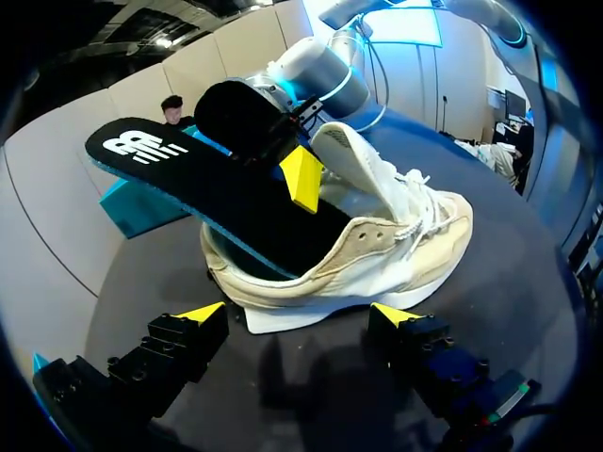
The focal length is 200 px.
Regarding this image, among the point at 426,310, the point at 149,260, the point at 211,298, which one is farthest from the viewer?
the point at 149,260

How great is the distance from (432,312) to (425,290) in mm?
33

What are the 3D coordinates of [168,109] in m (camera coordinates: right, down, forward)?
(-1.182, -1.094, 1.255)

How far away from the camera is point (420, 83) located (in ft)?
4.63

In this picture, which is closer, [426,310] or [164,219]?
[426,310]

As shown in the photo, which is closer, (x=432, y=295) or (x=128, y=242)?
(x=432, y=295)

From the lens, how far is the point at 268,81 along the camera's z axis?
0.756ft

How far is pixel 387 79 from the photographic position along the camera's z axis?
4.860ft

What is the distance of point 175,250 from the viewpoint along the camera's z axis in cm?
31.5

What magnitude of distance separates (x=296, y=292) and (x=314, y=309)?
0.05 metres

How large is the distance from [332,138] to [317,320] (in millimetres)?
158

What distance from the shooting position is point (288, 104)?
0.23m

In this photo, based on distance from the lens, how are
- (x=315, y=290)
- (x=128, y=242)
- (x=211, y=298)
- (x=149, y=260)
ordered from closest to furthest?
(x=315, y=290), (x=211, y=298), (x=149, y=260), (x=128, y=242)

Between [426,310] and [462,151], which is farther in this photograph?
[462,151]

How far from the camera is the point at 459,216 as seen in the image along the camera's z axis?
15.0 cm

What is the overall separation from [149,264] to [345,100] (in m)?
0.46

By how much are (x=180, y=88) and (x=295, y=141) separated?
107.55 inches

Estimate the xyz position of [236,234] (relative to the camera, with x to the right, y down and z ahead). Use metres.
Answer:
(-0.035, 0.002, 0.106)

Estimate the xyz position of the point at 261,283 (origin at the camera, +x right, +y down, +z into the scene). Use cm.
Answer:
(-2.6, 3.6, 13.1)

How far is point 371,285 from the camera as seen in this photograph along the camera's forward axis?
5.52 inches

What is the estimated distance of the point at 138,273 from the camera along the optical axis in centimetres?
29.5

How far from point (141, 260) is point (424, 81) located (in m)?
2.62

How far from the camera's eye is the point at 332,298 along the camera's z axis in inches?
5.50
